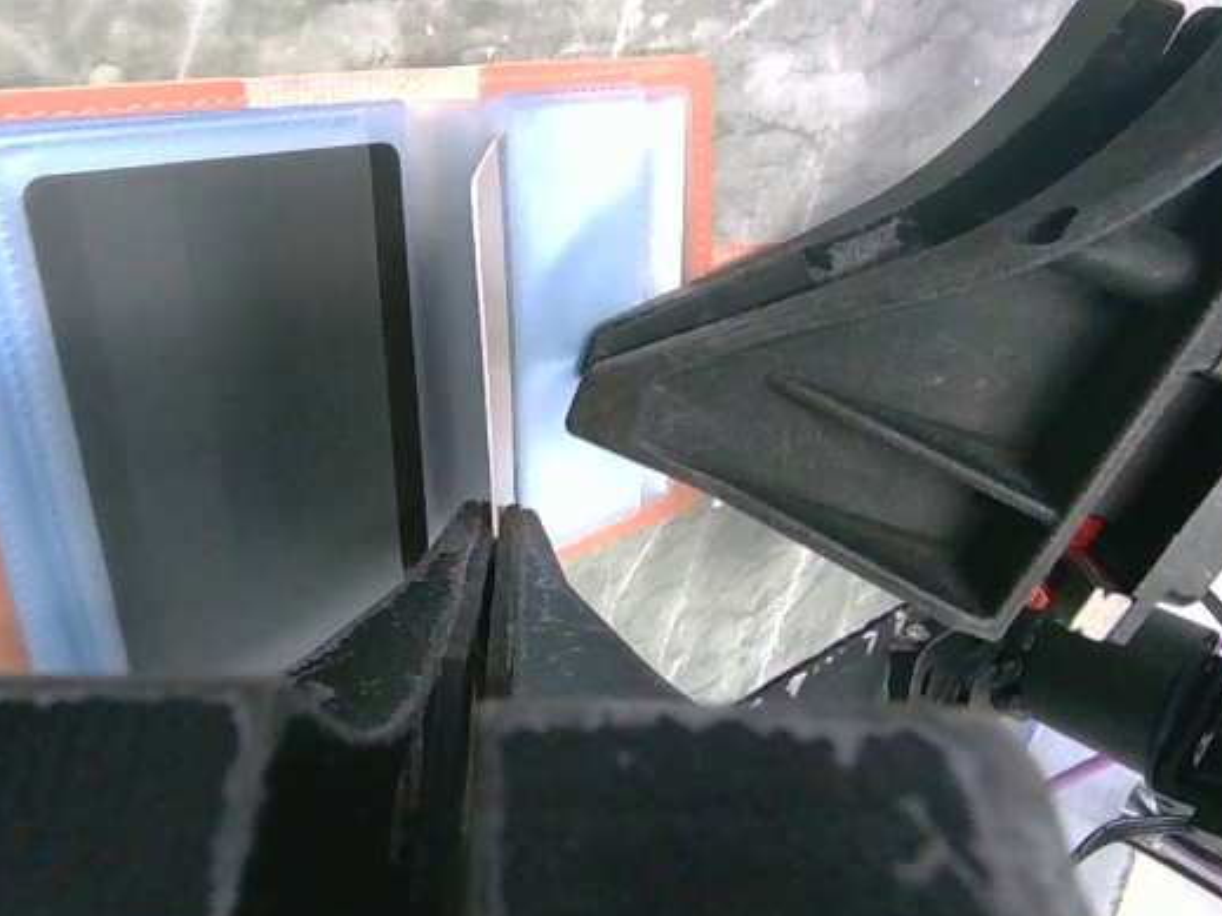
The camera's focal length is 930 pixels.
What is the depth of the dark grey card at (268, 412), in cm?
15.6
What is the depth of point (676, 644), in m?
0.247
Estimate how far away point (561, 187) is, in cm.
17.8
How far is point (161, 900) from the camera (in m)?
0.029
